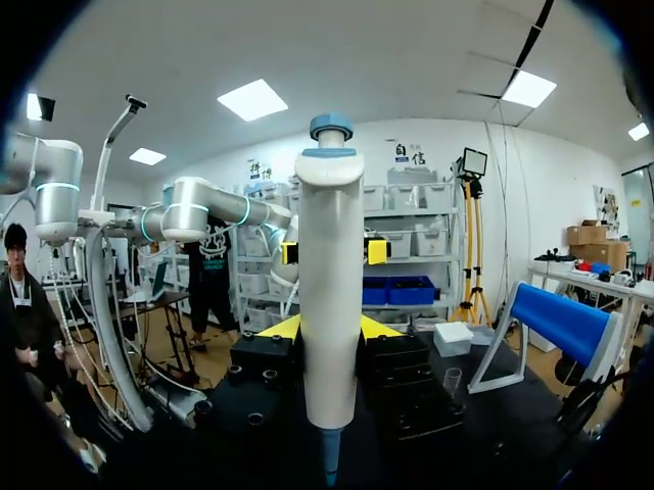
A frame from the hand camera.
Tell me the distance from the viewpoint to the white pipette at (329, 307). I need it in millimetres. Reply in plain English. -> The white pipette at (329, 307) has a depth from the camera of 82 millimetres.
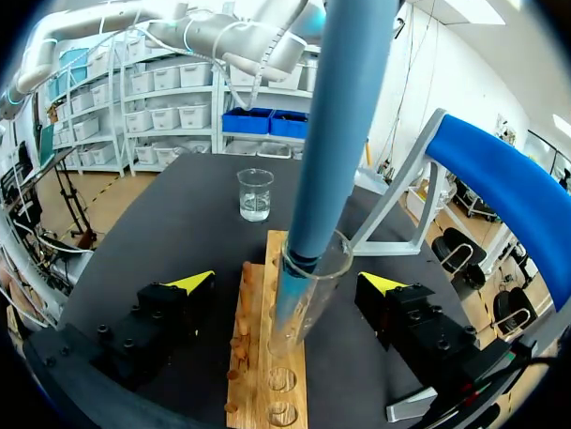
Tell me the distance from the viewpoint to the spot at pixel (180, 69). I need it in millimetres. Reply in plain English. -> The spot at pixel (180, 69) has a depth from the camera of 1254 millimetres.
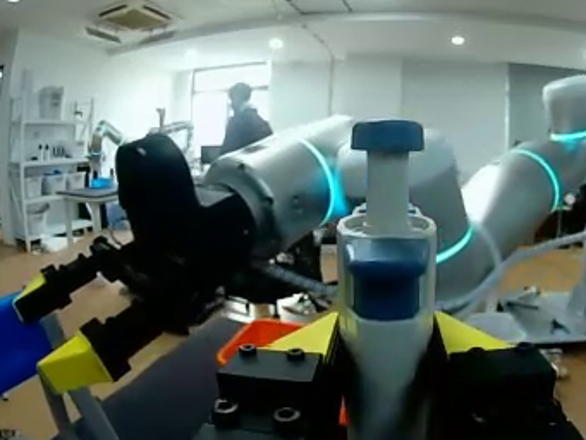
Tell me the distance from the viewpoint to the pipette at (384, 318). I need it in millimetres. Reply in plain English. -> The pipette at (384, 318) has a depth from the camera of 91 millimetres.
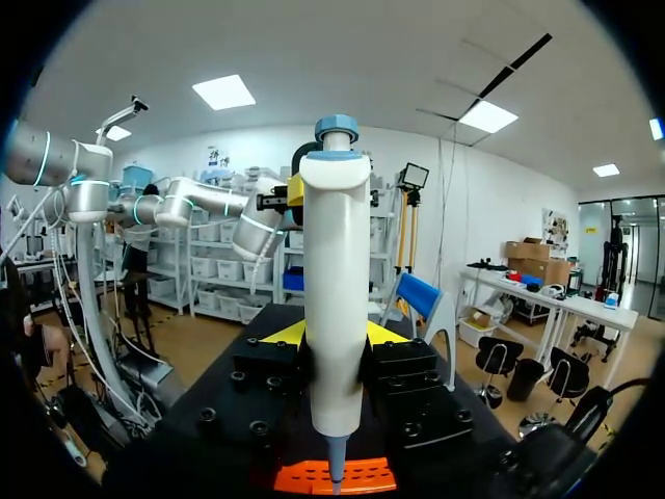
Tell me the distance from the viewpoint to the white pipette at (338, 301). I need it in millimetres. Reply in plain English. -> The white pipette at (338, 301) has a depth from the camera of 92 millimetres.
